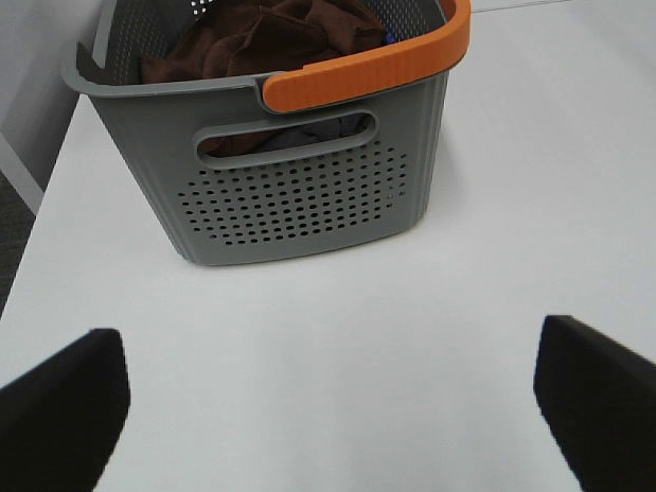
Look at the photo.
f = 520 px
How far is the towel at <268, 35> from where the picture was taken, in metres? 0.466 meters
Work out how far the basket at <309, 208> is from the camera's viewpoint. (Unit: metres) 0.400 meters
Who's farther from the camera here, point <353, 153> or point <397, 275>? Point <397, 275>
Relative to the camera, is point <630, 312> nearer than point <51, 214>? Yes
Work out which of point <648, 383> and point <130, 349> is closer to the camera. Point <648, 383>
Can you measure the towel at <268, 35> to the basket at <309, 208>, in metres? 0.179 meters
